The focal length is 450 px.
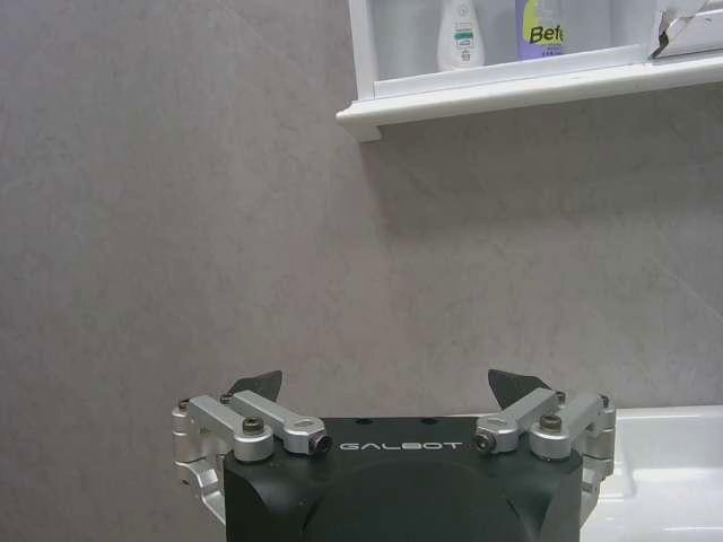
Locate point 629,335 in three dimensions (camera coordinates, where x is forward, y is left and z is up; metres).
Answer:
(0.537, -0.325, -0.071)

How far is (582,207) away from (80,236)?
2.196 feet

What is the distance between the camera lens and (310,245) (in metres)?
0.577

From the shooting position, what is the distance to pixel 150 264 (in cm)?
61.4

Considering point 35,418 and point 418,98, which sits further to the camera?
point 35,418

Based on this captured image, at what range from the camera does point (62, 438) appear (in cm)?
67.8

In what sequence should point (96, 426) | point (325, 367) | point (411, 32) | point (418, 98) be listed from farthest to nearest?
1. point (96, 426)
2. point (325, 367)
3. point (411, 32)
4. point (418, 98)

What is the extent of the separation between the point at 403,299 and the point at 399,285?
0.066 feet

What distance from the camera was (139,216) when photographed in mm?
605

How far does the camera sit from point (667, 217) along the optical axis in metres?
0.510

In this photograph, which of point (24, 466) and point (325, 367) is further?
point (24, 466)

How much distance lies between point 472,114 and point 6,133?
639 mm

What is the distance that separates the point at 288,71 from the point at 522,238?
35.5cm

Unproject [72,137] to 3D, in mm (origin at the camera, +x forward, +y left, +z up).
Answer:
(602, 401, 193)

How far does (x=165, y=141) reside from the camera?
58.4 cm

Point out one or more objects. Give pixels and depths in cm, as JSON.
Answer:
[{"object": "green label", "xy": [459, 35], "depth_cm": 44.5}, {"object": "mottled grey wall", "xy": [202, 191], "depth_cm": 58.7}]

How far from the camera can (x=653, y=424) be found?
52.4cm

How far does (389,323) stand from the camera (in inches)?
22.74
